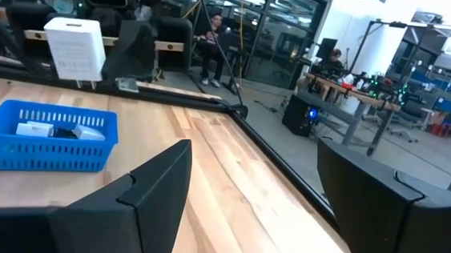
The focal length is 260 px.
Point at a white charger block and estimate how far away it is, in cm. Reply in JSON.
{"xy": [74, 34], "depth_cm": 19.9}
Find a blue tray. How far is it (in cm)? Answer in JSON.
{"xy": [17, 153], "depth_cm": 32.6}
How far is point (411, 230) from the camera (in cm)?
5.8
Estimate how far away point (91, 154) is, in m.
0.362
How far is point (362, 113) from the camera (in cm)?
317.9
